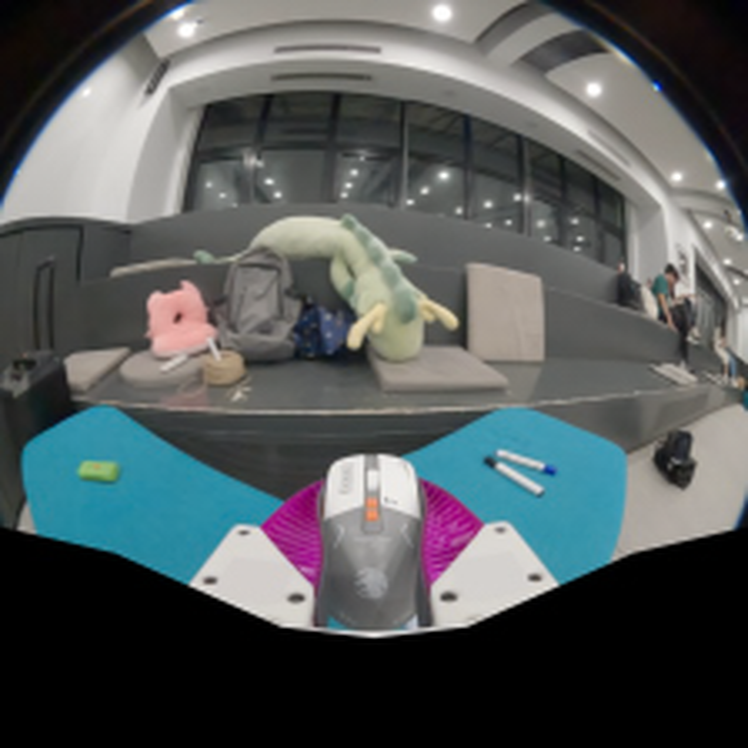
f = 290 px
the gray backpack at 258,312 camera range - 101.1 cm.
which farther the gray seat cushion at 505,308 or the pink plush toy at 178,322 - The gray seat cushion.
